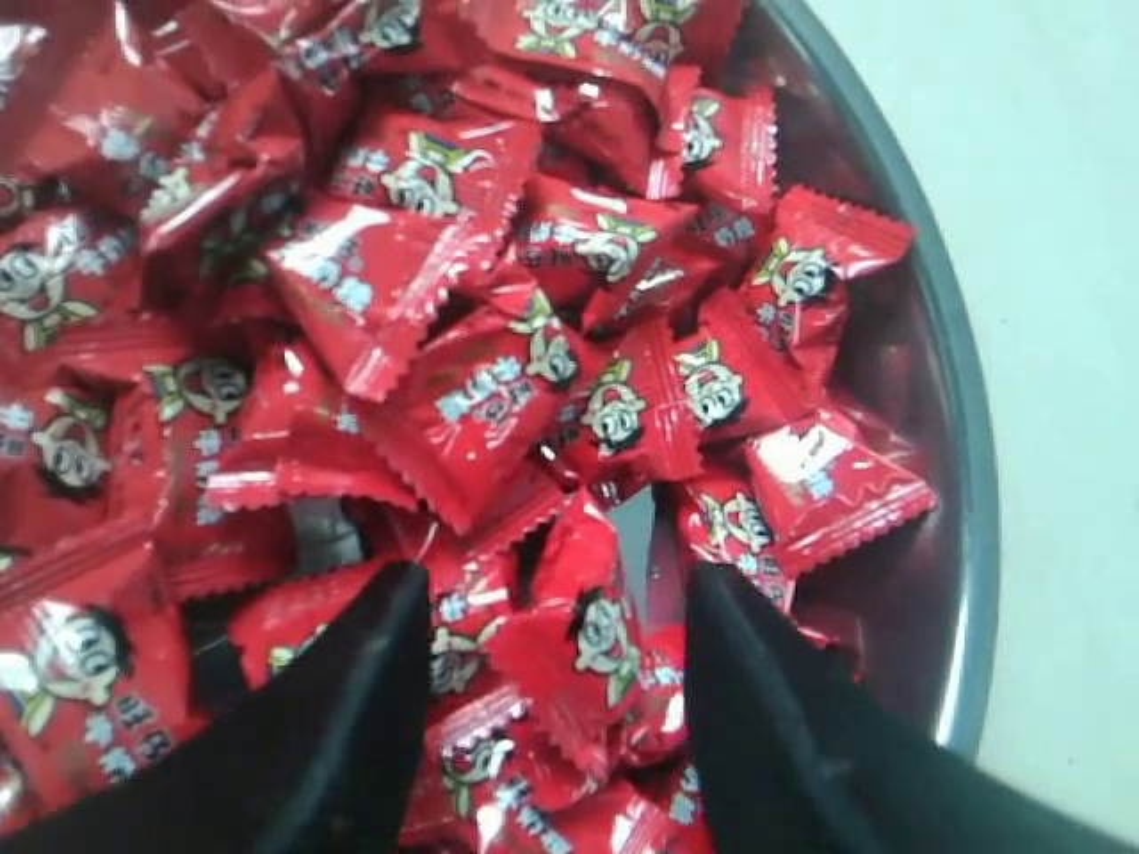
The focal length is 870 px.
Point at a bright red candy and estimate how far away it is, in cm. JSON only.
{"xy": [828, 241], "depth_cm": 16.4}
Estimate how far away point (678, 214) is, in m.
0.150
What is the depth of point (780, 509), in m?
0.163
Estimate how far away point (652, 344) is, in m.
0.160
